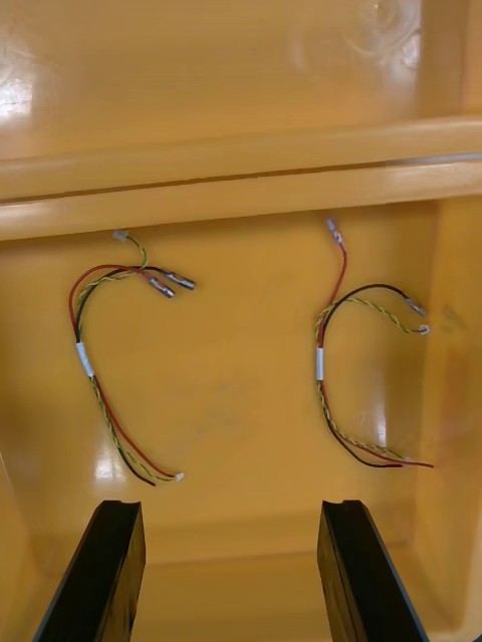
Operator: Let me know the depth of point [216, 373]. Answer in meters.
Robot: 0.263 m
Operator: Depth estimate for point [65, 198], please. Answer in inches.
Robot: 6.5 in
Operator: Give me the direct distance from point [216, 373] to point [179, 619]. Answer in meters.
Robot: 0.181 m
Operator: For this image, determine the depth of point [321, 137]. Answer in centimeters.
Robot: 16.1 cm
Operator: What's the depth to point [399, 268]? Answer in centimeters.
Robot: 24.6 cm
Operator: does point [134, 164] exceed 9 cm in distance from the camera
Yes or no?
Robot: yes
